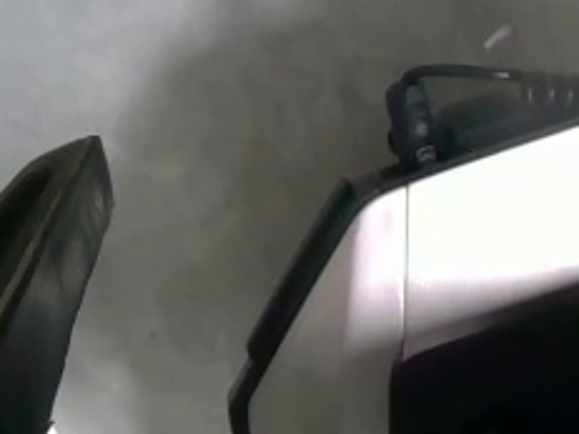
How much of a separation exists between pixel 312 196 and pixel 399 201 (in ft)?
0.81

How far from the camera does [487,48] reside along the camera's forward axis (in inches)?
26.08

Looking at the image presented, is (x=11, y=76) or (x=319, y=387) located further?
(x=11, y=76)

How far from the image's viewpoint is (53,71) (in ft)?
2.14

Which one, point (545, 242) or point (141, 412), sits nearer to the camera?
point (545, 242)

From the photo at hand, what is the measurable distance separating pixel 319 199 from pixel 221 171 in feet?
0.28

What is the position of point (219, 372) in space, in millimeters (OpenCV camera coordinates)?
(-60, 136, 726)

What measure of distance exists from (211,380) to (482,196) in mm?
365

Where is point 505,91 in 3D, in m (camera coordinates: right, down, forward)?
(0.124, -0.072, 0.462)

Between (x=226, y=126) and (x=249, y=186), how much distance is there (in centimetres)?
5.4

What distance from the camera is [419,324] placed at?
46.0 cm

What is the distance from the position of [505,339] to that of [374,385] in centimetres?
7.9

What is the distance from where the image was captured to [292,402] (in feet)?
1.57

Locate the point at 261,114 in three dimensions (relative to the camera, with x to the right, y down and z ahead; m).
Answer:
(-0.021, -0.083, 0.671)

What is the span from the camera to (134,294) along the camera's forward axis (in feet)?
2.32

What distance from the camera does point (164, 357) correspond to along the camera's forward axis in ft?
2.37

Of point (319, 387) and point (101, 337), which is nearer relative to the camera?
point (319, 387)

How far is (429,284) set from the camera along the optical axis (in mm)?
455

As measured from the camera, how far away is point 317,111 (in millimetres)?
672

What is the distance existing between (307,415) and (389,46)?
321 millimetres

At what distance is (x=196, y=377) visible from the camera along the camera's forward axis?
2.389 ft
